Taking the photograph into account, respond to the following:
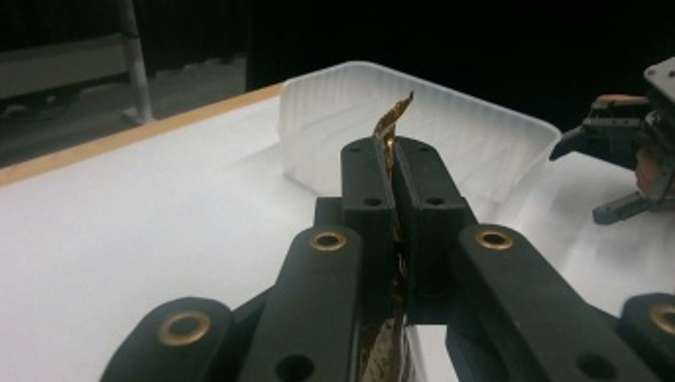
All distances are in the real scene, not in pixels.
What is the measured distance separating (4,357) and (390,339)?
10.40 inches

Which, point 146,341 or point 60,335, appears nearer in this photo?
point 146,341

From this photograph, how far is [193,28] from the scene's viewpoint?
252.1 centimetres

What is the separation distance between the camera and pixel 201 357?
54 millimetres

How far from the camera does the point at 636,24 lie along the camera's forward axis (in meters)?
0.925

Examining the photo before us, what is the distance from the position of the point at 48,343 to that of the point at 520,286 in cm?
29.5

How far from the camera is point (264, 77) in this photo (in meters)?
1.700

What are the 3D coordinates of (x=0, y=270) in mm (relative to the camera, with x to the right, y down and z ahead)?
(-236, 56, 310)

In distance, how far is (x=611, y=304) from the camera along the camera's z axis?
32.6 cm

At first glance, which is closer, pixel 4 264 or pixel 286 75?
pixel 4 264

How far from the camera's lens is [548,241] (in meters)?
0.390

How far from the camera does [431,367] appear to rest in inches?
10.55

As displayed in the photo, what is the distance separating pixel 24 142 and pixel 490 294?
2113 millimetres

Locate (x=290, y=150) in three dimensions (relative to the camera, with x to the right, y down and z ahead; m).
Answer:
(-0.045, -0.039, 0.412)

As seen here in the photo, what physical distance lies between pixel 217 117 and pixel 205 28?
2293 millimetres

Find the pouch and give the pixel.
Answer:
[390, 123]

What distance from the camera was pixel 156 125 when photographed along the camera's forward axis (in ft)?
1.809

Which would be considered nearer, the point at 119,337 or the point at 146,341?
the point at 146,341
